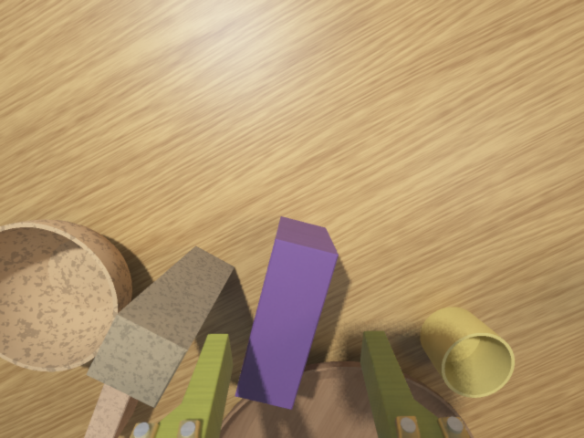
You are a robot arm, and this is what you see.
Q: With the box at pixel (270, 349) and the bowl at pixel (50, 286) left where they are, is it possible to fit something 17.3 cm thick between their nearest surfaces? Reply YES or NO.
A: NO.
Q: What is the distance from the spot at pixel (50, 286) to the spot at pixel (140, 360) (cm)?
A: 15.3
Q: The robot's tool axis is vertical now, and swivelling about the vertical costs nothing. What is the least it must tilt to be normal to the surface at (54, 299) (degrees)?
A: 43
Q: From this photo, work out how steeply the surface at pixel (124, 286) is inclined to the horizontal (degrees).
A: 83
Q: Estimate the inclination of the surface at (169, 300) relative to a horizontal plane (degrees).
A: 90
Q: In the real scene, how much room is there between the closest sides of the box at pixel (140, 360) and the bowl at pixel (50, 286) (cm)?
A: 1.8
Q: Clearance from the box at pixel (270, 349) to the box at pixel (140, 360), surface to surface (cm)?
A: 2.4
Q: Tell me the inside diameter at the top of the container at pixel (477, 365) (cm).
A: 4.3
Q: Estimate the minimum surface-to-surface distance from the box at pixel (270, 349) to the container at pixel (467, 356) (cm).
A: 9.2
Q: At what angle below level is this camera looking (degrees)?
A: 79
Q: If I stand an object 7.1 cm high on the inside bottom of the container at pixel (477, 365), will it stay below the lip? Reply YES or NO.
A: NO.
